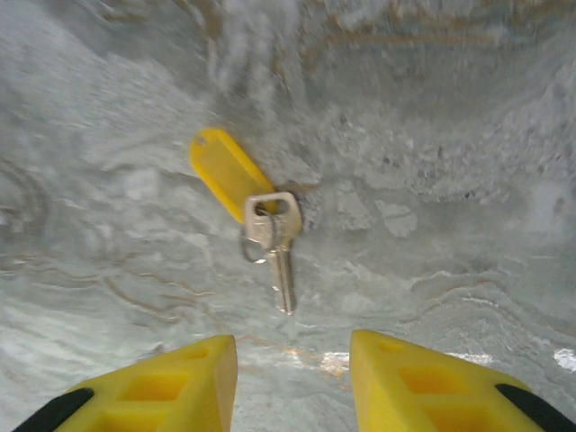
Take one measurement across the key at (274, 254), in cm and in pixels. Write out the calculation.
Actual size ≈ 5.1 cm
Endpoints: (271, 193), (278, 308)
Size in the image = √((278 - 271)² + (308 - 193)²) = 115 px
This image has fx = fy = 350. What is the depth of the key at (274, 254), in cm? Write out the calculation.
Distance = focal length · actual size / size in the image = 350 · 5.1 / 115 = 15.5 cm
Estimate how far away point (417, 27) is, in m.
0.12
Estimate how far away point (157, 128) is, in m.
0.17
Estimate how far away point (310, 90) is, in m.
0.14
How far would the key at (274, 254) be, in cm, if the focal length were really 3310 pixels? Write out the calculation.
Distance = focal length · actual size / size in the image = 3310 · 5.1 / 115 = 146.8 cm
